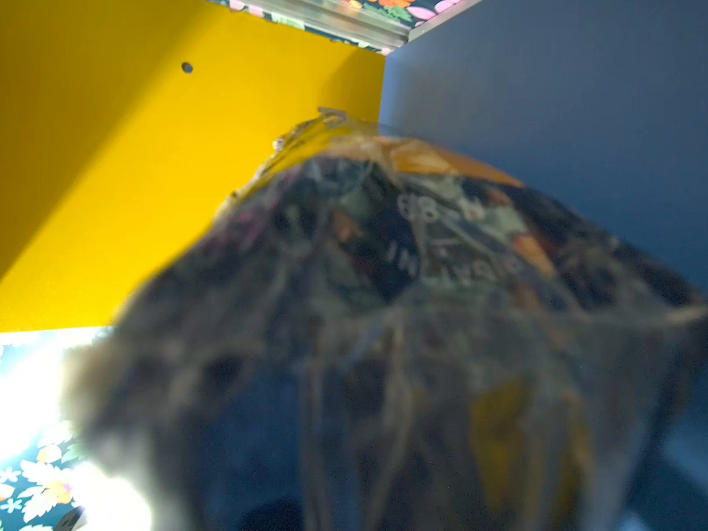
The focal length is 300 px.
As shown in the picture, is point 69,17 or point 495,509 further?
point 69,17

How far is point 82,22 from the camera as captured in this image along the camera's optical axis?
0.171 meters

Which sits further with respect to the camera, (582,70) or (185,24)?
(185,24)

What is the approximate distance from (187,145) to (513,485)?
8.96 inches

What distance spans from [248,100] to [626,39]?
0.652ft

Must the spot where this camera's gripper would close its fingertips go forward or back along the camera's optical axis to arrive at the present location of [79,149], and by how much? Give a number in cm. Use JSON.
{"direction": "forward", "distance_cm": 9.3}

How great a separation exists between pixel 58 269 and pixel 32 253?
0.54 inches

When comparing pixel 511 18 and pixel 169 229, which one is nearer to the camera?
pixel 511 18

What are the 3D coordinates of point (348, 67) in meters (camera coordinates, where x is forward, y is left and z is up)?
(0.213, 0.003, 0.135)

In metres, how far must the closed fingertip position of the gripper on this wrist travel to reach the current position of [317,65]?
0.212

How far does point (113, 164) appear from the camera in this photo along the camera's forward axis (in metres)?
0.195

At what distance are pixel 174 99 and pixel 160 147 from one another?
28mm

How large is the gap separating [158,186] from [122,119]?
1.49 inches

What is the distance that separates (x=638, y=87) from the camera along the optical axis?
59 millimetres

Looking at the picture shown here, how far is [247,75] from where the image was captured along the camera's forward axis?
19.6cm

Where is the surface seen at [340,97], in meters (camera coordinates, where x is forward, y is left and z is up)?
(0.216, 0.009, 0.116)

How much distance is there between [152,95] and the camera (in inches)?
7.38

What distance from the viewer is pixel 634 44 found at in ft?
0.196

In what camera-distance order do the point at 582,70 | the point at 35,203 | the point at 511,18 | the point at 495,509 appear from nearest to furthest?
the point at 495,509 < the point at 582,70 < the point at 511,18 < the point at 35,203

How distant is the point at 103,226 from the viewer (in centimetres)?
20.5

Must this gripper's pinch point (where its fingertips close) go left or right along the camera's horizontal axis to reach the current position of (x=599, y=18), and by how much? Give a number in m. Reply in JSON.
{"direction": "right", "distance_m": 0.053}

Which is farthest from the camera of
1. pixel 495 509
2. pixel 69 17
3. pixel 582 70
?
pixel 69 17

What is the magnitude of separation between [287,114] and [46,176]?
5.54 inches

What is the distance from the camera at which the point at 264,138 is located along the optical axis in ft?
0.690

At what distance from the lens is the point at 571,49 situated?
75 mm

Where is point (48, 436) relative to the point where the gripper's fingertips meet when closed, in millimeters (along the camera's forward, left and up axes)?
(593, 624, -275)

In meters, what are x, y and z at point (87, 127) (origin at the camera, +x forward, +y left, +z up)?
(0.186, 0.151, 0.075)
